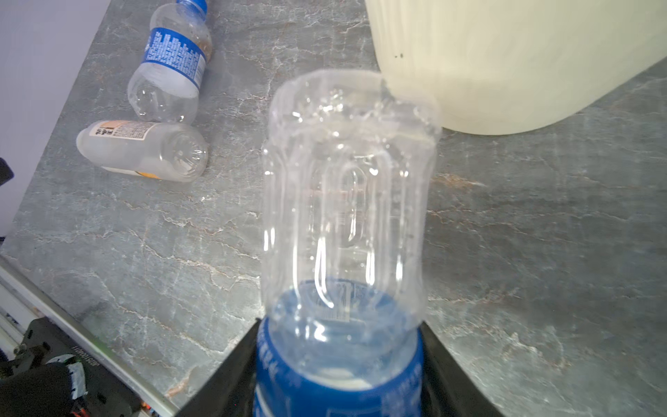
<question>How much distance separates the camera from pixel 479,241, in inches? Round it. Tell me briefly.</question>
<answer>Roughly 8 inches from the viewpoint.</answer>
<question>Where along the depth axis is pixel 569,163, counting from the camera, in inches? Round it. Answer in a sentence.</question>
<answer>It's about 7 inches away.</answer>
<question>Give me the depth of pixel 205,94. Report lengths in inches. Round it. Tell me briefly.</question>
<answer>Close to 12 inches.</answer>
